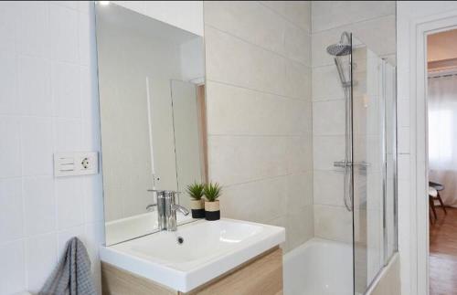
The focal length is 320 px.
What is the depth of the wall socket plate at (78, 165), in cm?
105.2
